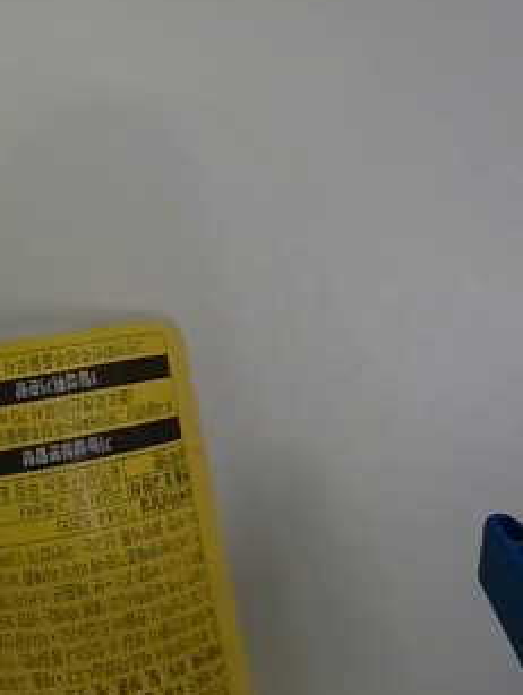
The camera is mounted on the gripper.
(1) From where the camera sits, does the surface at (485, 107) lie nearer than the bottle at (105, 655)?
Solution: No
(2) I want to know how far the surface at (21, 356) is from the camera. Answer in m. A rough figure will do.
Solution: 0.17 m
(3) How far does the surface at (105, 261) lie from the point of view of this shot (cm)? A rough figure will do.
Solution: 23 cm
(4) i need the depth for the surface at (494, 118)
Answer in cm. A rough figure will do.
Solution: 23 cm
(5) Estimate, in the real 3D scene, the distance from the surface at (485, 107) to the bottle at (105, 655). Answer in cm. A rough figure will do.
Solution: 16 cm
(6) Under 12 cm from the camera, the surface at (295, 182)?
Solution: No
